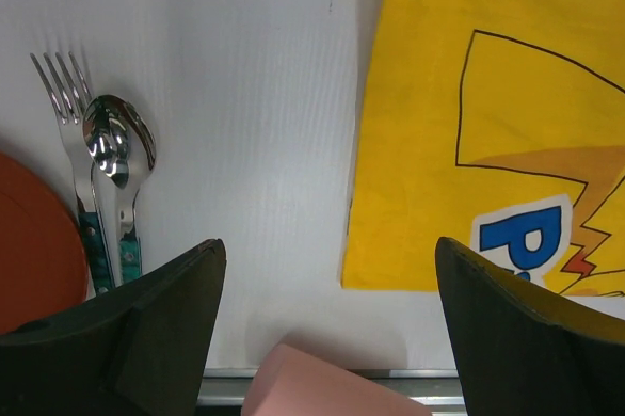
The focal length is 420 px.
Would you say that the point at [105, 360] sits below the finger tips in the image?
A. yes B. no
A.

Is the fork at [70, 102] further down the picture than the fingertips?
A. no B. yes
A.

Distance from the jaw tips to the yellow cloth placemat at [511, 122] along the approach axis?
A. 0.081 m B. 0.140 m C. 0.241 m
B.

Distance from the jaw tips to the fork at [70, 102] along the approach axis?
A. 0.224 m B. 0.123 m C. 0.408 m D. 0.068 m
B.

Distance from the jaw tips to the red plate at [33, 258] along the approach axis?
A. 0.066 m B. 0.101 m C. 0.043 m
A.

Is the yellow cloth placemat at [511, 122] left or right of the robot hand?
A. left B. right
B.

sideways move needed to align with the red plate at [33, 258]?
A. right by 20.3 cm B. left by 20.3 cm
B.

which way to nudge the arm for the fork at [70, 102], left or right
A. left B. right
A.

